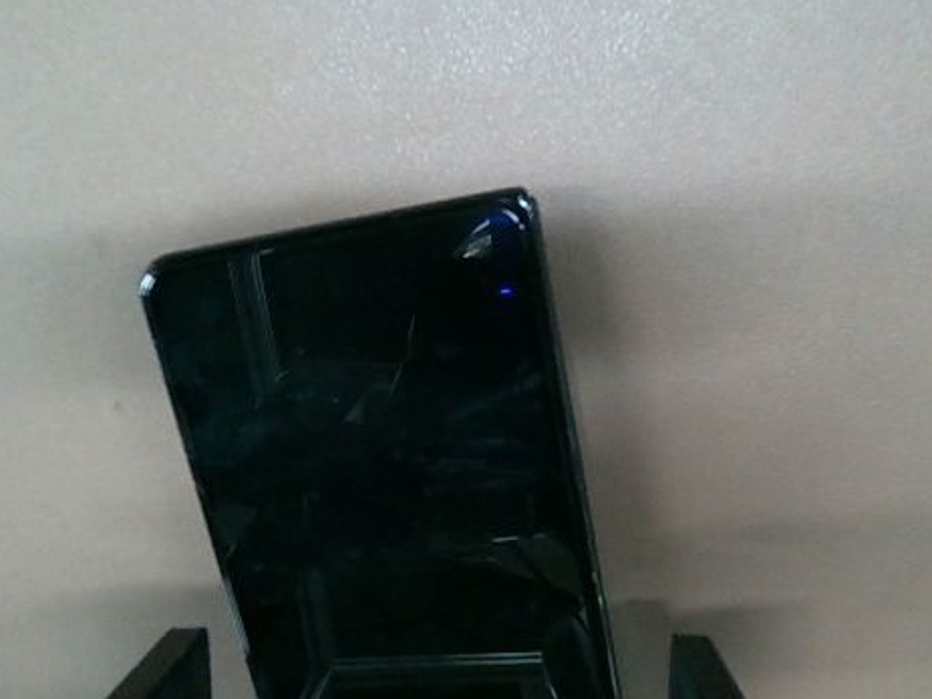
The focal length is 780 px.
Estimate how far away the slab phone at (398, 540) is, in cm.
13.8
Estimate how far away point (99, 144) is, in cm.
13.5
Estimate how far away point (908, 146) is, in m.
0.133
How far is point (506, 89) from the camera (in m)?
0.132
